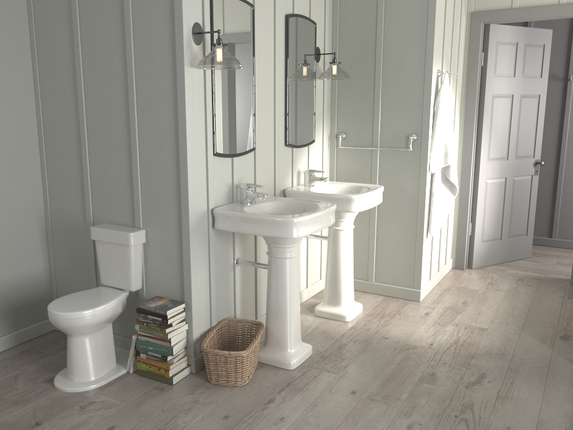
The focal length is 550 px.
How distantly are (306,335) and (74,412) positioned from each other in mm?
1496

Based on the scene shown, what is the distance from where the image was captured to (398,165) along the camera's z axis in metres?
4.07

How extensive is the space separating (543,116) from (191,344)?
3949 mm

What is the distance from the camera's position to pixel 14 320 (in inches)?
129

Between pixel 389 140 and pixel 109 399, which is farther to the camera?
pixel 389 140

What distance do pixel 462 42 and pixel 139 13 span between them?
2.85 meters

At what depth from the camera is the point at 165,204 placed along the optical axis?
2901 mm

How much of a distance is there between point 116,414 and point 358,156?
255cm

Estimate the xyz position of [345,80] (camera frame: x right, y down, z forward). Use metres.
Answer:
(0.45, -1.02, 4.15)

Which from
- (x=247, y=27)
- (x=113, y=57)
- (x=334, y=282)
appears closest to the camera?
(x=113, y=57)

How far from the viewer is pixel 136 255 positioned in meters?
2.96

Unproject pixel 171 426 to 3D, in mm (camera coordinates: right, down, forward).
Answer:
(-531, 975, 2494)

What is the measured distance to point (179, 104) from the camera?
2730 millimetres

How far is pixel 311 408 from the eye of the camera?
2.67m

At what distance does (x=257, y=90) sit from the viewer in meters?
3.27

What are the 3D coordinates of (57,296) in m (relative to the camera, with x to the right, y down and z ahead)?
(-1.49, 0.53, 3.49)

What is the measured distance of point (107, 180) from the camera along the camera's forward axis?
309cm

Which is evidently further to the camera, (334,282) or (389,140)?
(389,140)

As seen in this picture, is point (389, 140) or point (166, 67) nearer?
point (166, 67)

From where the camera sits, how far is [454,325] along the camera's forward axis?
3.72 meters

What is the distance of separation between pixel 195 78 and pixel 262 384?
5.36 feet

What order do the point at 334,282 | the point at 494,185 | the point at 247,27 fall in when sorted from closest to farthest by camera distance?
the point at 247,27, the point at 334,282, the point at 494,185

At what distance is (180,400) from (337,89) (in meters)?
2.57
